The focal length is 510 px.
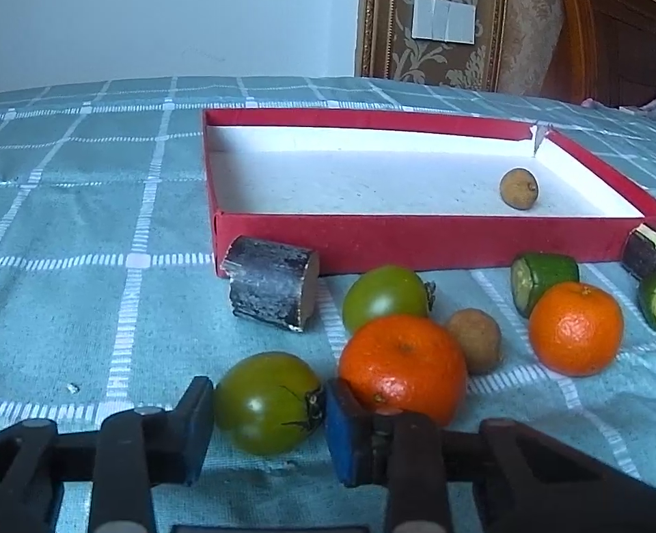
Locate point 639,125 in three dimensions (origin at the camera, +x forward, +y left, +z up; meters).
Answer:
(0.786, -0.581, 0.254)

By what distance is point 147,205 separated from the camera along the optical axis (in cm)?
30.5

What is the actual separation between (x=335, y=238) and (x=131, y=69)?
2.426 feet

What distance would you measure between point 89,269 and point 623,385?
0.866 ft

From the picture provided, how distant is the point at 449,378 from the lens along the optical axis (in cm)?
15.2

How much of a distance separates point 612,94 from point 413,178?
1238 mm

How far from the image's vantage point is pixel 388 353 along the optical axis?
154mm

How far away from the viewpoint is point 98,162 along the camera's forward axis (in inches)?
14.06

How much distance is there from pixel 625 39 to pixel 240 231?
1552mm

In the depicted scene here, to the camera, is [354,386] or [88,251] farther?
[88,251]

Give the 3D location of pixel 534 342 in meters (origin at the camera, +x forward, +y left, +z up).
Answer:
(0.206, -0.090, -0.032)

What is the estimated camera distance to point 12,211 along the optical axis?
0.920ft

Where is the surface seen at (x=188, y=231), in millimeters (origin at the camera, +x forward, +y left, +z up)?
(281, 79, 20)

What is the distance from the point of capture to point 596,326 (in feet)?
0.615

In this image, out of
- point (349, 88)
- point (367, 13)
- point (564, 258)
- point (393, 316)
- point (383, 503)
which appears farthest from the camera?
point (367, 13)

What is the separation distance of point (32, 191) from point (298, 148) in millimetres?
207

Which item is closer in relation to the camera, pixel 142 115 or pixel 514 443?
pixel 514 443

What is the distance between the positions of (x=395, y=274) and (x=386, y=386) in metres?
0.063

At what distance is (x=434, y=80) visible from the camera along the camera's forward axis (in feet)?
3.370

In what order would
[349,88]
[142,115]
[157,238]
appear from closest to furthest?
[157,238] → [142,115] → [349,88]

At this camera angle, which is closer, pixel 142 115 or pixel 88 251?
pixel 88 251

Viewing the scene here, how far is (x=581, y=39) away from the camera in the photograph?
1.099 meters

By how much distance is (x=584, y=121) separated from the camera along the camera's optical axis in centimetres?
68.2
